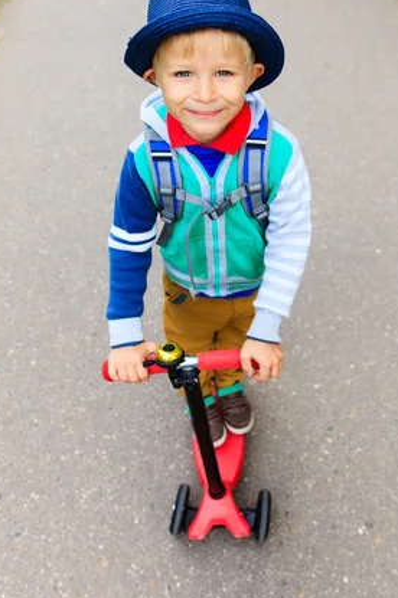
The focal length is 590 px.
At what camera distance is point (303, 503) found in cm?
211

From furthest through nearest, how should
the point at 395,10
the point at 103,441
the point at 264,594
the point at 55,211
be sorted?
the point at 395,10 → the point at 55,211 → the point at 103,441 → the point at 264,594

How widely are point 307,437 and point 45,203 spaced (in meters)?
1.87

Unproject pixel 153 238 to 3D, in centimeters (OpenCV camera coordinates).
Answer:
(-12, -17, 163)

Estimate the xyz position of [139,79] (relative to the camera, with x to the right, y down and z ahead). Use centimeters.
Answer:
(-42, -154, 406)

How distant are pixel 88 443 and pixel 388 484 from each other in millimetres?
1106

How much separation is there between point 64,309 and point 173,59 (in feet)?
5.60

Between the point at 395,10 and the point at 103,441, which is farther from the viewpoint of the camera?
the point at 395,10

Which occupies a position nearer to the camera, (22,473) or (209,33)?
(209,33)

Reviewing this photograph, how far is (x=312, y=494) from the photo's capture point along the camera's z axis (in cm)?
212

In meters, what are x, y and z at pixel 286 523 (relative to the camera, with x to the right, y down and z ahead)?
(0.30, 0.76, 2.06)

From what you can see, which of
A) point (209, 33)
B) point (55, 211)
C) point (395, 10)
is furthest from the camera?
point (395, 10)

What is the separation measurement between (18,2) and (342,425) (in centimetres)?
451

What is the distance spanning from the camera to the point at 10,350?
260cm

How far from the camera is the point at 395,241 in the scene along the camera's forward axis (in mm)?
2880

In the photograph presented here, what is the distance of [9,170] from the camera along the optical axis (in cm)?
341

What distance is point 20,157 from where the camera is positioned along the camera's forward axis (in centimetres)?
350

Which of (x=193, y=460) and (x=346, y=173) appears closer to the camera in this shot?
(x=193, y=460)

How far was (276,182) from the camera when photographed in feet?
4.86

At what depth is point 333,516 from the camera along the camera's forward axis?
2.07 m

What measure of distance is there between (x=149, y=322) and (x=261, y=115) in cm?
141

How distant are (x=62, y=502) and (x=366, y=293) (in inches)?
60.8

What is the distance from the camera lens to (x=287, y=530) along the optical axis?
2048 mm
